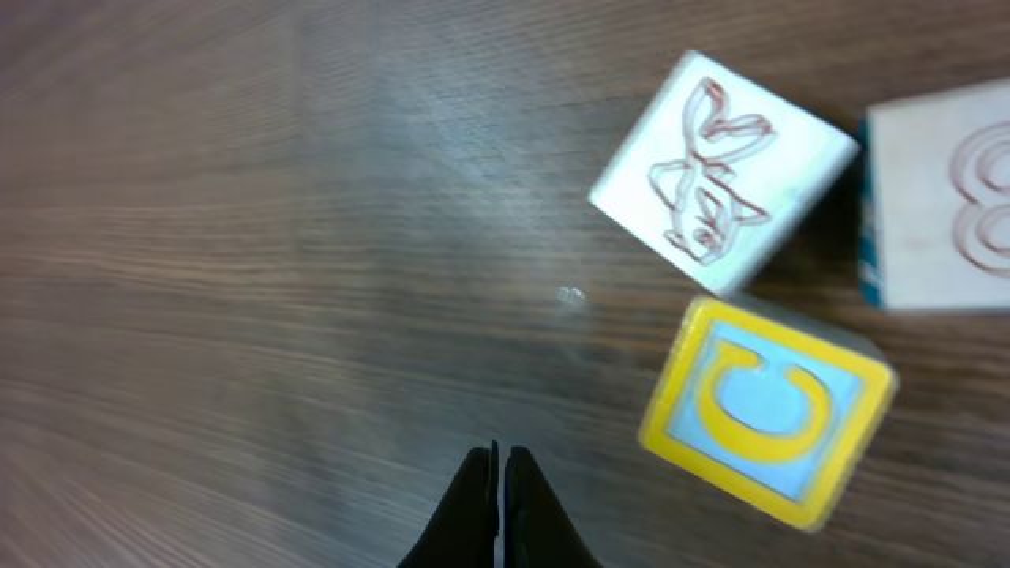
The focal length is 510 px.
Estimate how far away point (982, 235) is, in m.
0.07
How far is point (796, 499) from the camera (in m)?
0.08
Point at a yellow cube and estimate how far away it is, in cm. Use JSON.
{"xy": [767, 414], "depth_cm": 8.1}
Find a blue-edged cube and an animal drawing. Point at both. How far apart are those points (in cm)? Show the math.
Blue-edged cube: at (947, 198), depth ≈ 6.8 cm
Animal drawing: at (721, 171), depth ≈ 8.2 cm
Gap in the image plane ≈ 2.5 cm
Depth gap = 8.2 − 6.8 = 1.4 cm
Total distance = √(gap in the image plane² + depth gap²) = √(2.5² + 1.4²) = 2.9 cm
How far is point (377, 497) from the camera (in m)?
0.17
